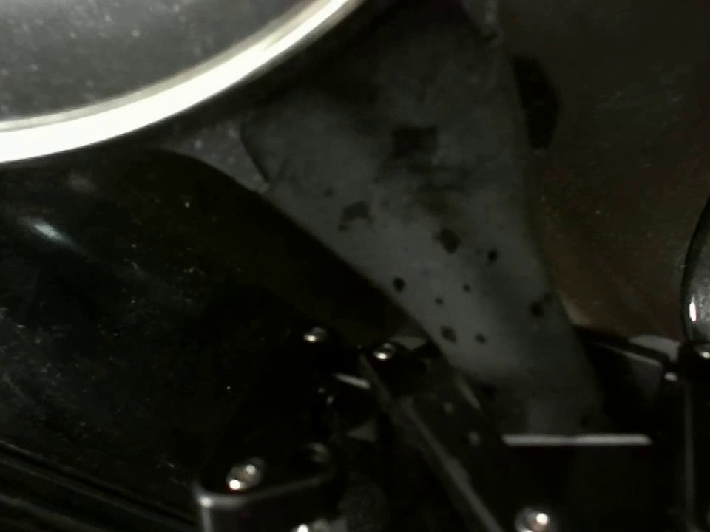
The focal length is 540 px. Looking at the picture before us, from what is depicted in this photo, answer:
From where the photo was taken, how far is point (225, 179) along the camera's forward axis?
0.203 m

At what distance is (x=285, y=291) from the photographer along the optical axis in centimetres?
23.1

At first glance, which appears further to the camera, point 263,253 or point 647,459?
point 263,253

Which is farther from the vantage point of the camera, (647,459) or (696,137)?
(696,137)

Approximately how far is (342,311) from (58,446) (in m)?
0.164

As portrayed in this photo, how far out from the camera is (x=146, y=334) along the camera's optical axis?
0.801ft

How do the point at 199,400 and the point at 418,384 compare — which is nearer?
the point at 418,384

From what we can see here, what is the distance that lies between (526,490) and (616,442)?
28 millimetres

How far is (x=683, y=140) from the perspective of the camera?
191 millimetres

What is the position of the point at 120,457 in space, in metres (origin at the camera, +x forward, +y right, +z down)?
(0.289, -0.118, 0.098)

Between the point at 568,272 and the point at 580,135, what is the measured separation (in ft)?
0.202

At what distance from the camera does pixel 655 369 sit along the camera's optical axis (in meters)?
0.112

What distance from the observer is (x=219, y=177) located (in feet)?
0.665

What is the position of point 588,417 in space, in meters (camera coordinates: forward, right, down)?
(0.099, 0.044, 0.029)

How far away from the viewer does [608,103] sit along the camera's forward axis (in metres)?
0.184

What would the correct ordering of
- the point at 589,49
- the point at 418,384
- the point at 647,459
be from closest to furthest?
the point at 647,459
the point at 418,384
the point at 589,49

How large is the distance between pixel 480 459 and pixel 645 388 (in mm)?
36

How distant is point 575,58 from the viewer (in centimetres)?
17.6

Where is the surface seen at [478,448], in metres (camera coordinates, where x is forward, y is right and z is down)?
(0.088, 0.020, 0.030)

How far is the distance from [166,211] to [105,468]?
16.0 cm

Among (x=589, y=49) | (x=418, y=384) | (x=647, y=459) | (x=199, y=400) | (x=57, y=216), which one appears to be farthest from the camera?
(x=199, y=400)

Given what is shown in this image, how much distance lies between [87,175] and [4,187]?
0.030 metres

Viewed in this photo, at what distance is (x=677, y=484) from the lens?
0.234 ft
